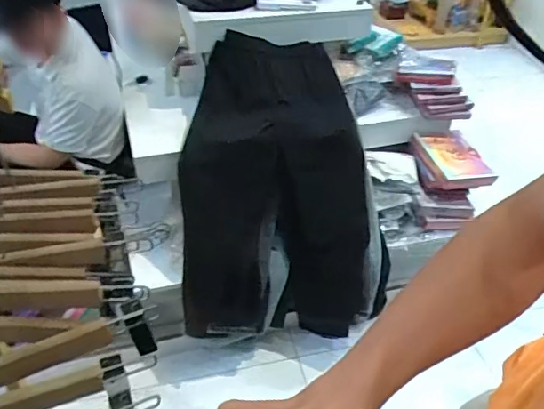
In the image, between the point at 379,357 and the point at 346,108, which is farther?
the point at 346,108

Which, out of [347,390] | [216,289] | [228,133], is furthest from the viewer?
[216,289]

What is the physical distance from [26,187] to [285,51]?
1.073 meters

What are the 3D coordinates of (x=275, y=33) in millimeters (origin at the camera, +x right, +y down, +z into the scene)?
(9, -502, 1467)

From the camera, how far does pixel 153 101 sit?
158.7cm

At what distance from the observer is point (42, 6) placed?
1.272 m

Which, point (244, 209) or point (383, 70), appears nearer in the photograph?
point (244, 209)

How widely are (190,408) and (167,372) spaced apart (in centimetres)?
12.7

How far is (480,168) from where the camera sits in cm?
158.3

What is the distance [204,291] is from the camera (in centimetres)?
150.2

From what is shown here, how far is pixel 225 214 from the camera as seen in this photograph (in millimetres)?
1448

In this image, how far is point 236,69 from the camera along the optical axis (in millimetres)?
1428

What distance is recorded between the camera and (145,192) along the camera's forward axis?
4.980ft

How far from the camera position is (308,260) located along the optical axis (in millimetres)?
1582

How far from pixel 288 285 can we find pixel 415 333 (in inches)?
48.14

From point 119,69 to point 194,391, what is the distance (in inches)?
41.12

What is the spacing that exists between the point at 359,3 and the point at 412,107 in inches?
14.86

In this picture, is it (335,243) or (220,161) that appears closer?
(220,161)

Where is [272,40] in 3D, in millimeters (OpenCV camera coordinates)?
(1, -484, 1476)

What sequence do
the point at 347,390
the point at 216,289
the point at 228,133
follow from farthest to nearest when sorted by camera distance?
1. the point at 216,289
2. the point at 228,133
3. the point at 347,390

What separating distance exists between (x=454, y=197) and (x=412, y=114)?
0.301m

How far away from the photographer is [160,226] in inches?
59.64

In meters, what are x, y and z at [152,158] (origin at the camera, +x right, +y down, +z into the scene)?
(-0.352, -0.135, 1.471)
